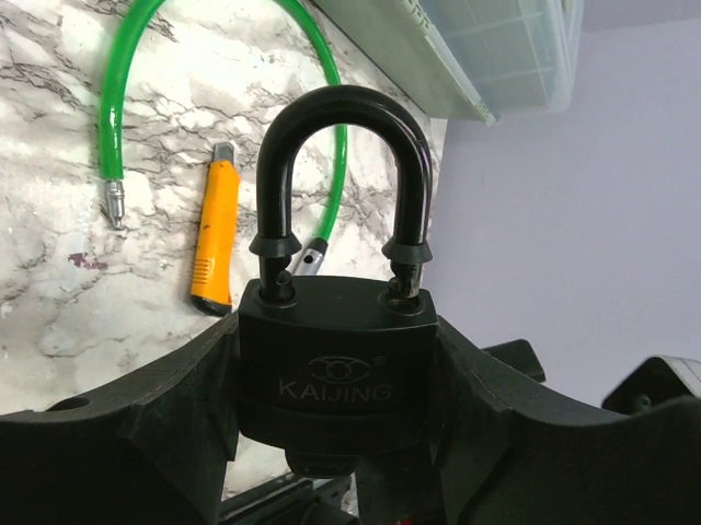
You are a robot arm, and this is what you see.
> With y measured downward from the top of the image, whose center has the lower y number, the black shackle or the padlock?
The black shackle.
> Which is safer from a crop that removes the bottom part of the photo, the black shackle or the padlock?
The black shackle.
